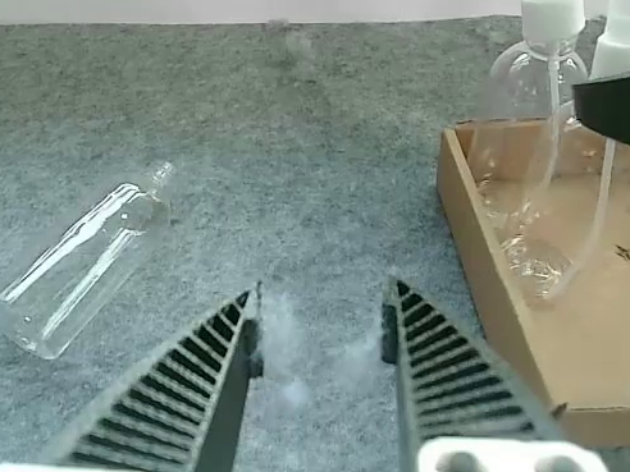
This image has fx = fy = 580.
From this vantage point, how far off is the surface at (x=423, y=207)? Use centimeters. Roughly is fine.
Looks like 31 cm.
Checking: how far is the surface at (x=423, y=207) from the surface at (x=525, y=358)? Use centimeters. Roughly is fine.
12 cm
How far back from the lens is the surface at (x=401, y=92)? Use centimeters. Roughly is fine.
The surface at (x=401, y=92) sits about 38 cm away.
Straight-line distance, the surface at (x=546, y=264) to the surface at (x=485, y=388)? Use centimeters. Roughly is fine.
Estimated: 21 cm.
How far does the surface at (x=485, y=388) lie from the point of view of this shot? Use centimeters. Roughly is fine.
About 10 cm from the camera.
depth of the surface at (x=555, y=450)
Use centimeters. Roughly is fine.
About 8 cm.
Looking at this photo, what's the depth of the surface at (x=546, y=264)? Use centimeters. Roughly is fine.
Close to 29 cm.
